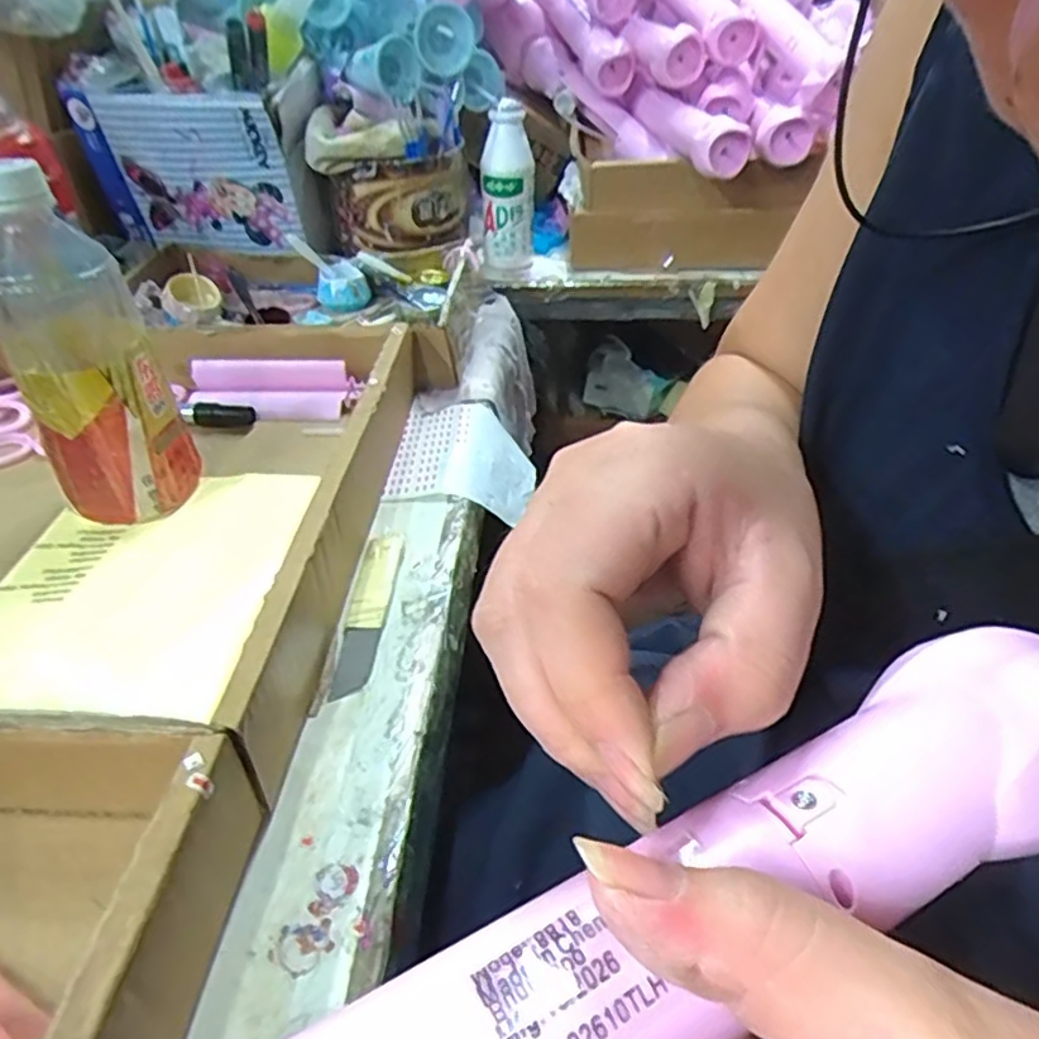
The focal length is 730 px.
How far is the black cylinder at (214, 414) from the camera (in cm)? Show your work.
Opposite edges: (180, 412), (257, 420)
Physical span ≈ 5.3 cm
Span in pixels = √((257 − 180)² + (420 − 412)²) = 77 px
Depth = focal length × physical span / span in pixels = 730 × 5.3 / 77 = 50.2 cm
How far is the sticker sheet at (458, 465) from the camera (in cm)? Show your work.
Opposite edges: (397, 448), (536, 478)
Physical span ≈ 9.7 cm
Span in pixels = √((536 − 397)² + (478 − 448)²) = 142 px
Depth = focal length × physical span / span in pixels = 730 × 9.7 / 142 = 49.9 cm
